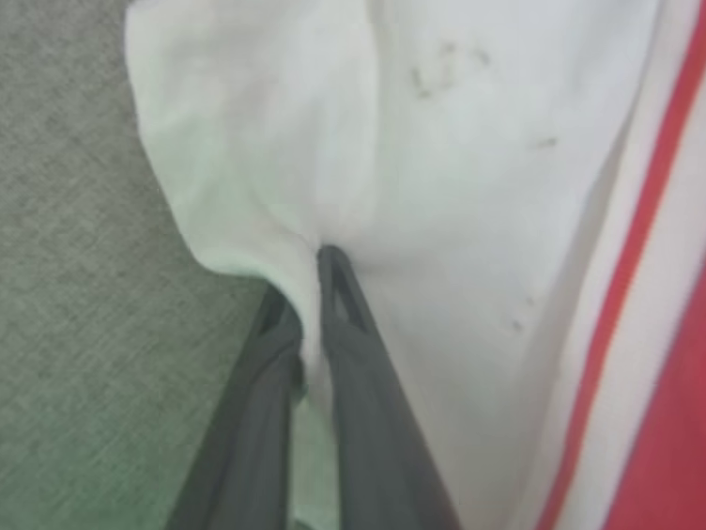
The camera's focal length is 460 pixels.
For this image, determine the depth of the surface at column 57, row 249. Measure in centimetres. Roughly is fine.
9 centimetres
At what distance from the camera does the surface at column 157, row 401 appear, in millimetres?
93 millimetres
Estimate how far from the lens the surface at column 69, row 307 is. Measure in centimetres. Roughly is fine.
9 centimetres
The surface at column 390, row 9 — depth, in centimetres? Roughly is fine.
9 centimetres
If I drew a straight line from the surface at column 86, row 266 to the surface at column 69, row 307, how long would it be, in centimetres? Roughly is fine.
1 centimetre
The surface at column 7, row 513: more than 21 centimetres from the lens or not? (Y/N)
N
